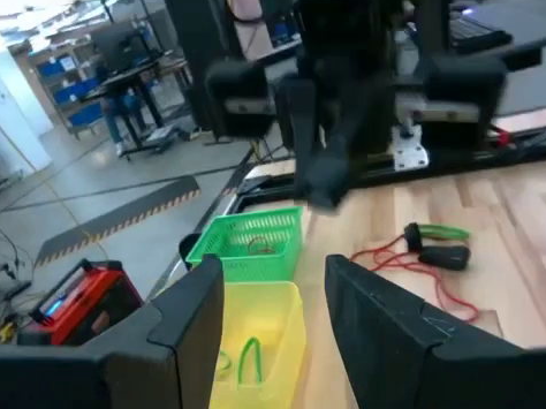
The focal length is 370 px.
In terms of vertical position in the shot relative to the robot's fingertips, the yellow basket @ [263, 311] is further down.
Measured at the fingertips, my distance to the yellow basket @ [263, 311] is 34.5 cm.
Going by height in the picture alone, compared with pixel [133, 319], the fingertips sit higher.
